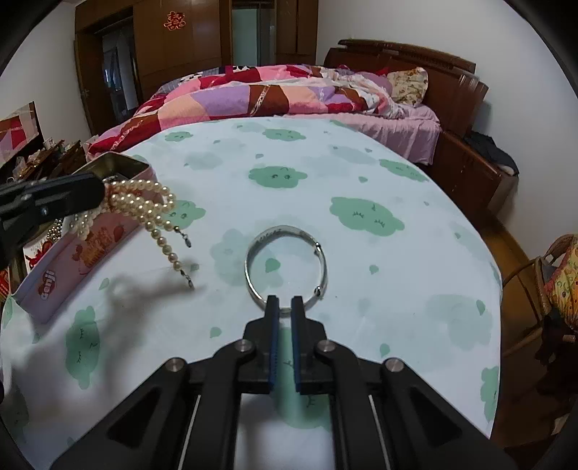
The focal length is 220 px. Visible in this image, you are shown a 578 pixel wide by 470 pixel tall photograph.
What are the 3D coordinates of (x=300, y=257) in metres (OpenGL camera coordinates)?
(0.013, -0.008, -0.164)

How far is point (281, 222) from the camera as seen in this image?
7.46 inches

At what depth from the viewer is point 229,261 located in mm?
162

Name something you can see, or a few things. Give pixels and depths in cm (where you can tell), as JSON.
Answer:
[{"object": "table", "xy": [397, 174], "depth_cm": 24.0}, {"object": "silver bangle", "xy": [285, 266]}, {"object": "pearl necklace", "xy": [145, 206]}]

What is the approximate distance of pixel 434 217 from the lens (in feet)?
0.61

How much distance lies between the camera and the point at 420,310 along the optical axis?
0.413 ft

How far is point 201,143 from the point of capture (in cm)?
30.4

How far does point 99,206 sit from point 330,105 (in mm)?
1104

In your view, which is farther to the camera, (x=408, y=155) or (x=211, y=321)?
(x=408, y=155)

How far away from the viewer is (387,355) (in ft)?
0.36

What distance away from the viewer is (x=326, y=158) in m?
0.26

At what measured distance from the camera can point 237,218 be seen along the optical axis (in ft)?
0.63

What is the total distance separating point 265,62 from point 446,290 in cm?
379.7

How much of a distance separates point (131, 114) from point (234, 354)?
16.366 ft

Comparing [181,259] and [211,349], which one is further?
[181,259]

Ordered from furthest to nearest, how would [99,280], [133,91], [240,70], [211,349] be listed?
[133,91] > [240,70] > [99,280] > [211,349]

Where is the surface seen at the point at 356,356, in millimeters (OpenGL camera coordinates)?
(27, -41, -72)

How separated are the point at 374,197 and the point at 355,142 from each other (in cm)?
14.0
